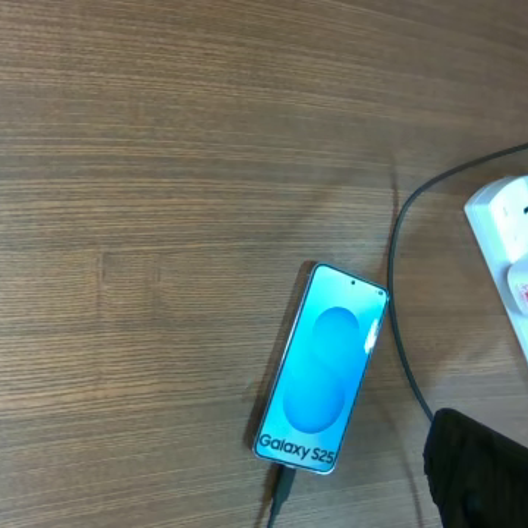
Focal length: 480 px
In a per-half count of items, which half's total, right or left, does the socket not add to?
1) right 2) left
2) left
A scanner reads this picture one horizontal line at a time, beginning with the bottom line. Which of the phone or the socket does it reach first?
1) the socket 2) the phone
2) the phone
Choose true or false: the phone is to the right of the socket.
1) false 2) true
1) false
